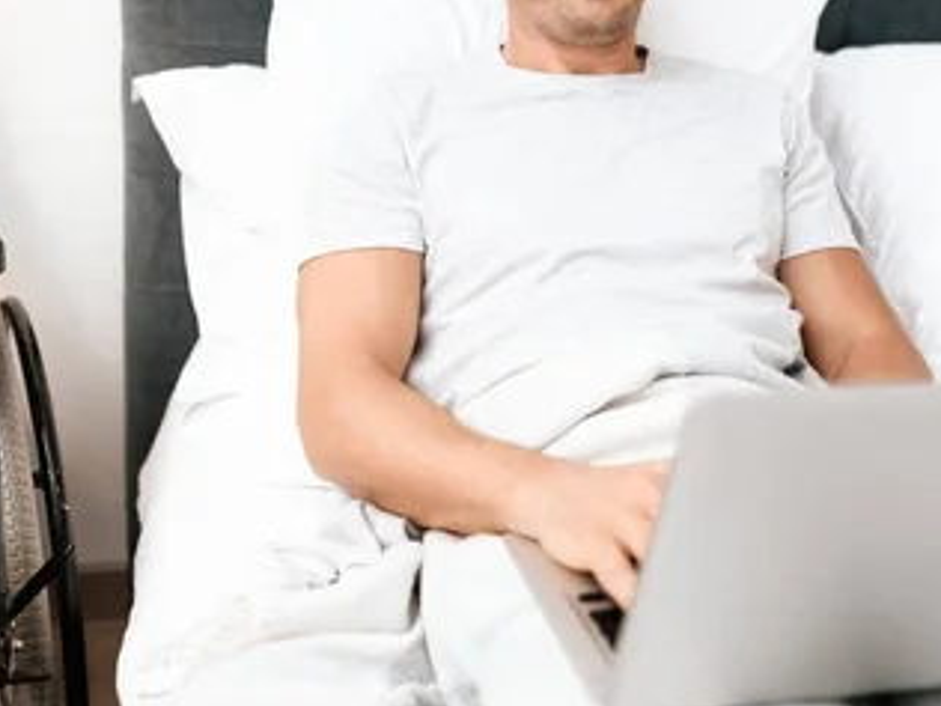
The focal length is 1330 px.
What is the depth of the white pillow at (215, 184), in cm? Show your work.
Edge pixels: (192, 67), (245, 333)
Actual size ≈ 29.0 cm
Size in pixels = sqrt((245 - 192)^2 + (333 - 67)^2) = 271 px
Distance from the camera = focal length * actual size / size in pixels = 1330 * 29.0 / 271 = 142.3 cm
